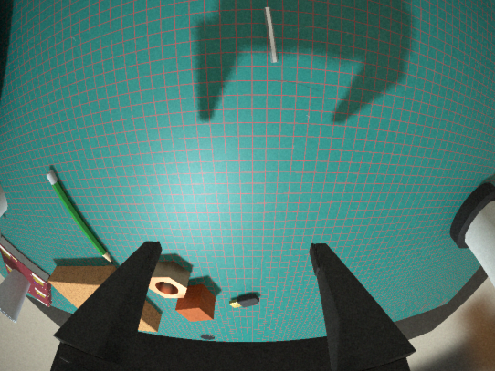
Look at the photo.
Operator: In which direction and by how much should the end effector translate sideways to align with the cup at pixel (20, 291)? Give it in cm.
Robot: left 40.8 centimetres
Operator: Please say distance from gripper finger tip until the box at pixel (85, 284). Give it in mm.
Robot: 220 millimetres
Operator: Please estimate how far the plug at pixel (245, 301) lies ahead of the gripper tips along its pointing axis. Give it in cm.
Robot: 5.9 centimetres
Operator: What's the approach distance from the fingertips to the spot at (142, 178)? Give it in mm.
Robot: 64 millimetres
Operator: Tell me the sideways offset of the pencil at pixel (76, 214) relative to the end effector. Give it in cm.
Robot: left 15.7 centimetres
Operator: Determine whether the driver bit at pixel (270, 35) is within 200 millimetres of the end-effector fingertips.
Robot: yep
